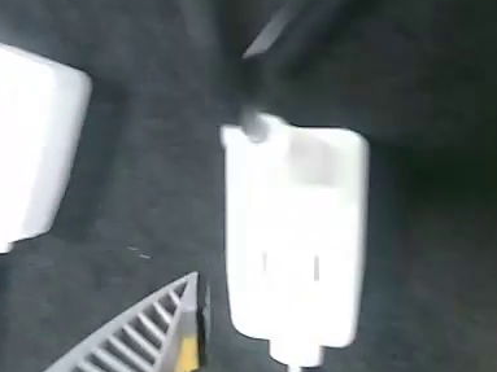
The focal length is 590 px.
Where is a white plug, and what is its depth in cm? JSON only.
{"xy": [295, 237], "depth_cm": 13.6}
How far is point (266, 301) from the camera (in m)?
0.14
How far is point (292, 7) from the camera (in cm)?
15.1
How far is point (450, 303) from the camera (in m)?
0.15
